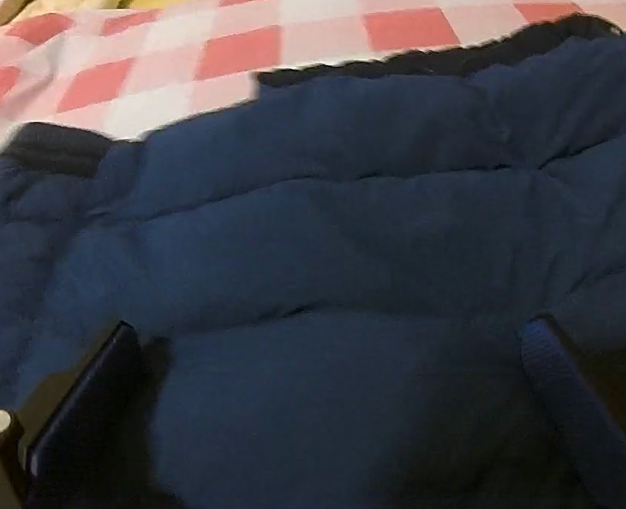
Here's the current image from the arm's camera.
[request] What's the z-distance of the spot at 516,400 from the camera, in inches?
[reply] Close to 3.8in.
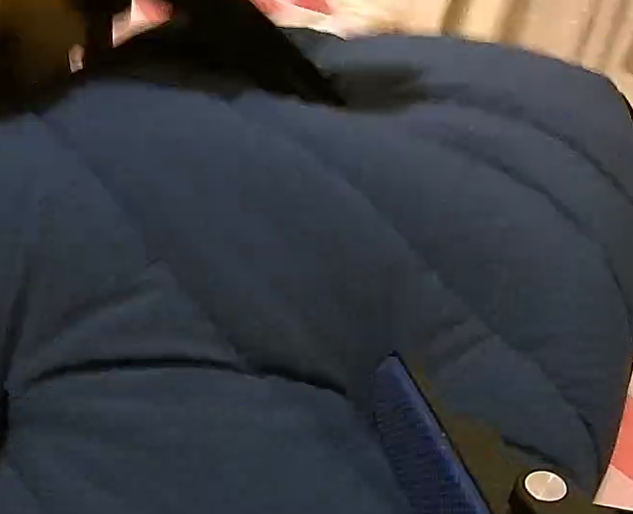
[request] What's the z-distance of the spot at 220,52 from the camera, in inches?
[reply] Close to 7.0in.
